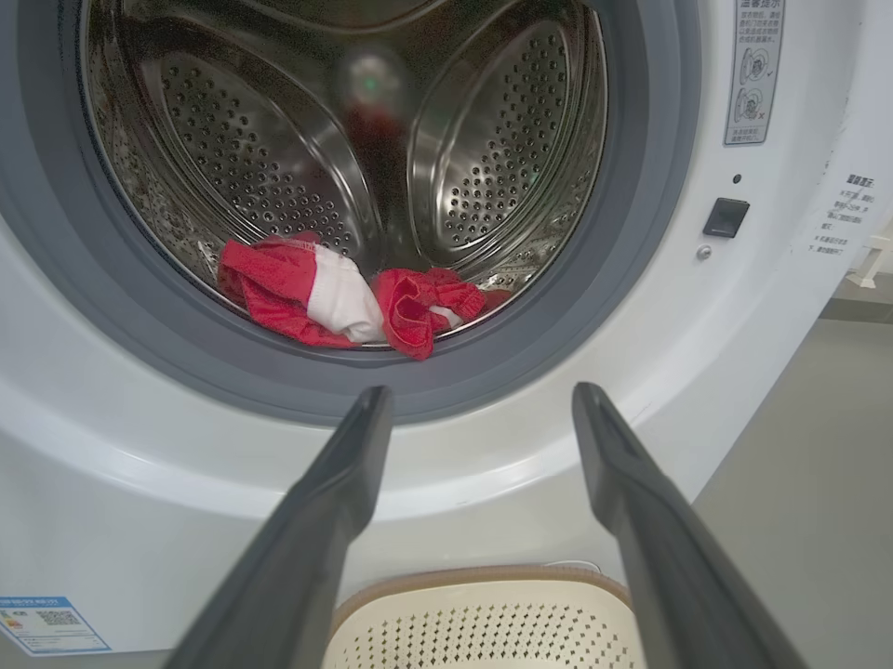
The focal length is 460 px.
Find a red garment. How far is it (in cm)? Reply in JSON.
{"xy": [412, 294], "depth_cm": 34.2}
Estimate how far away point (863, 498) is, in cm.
80.0
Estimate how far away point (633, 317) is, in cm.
30.6
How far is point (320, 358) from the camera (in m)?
0.334
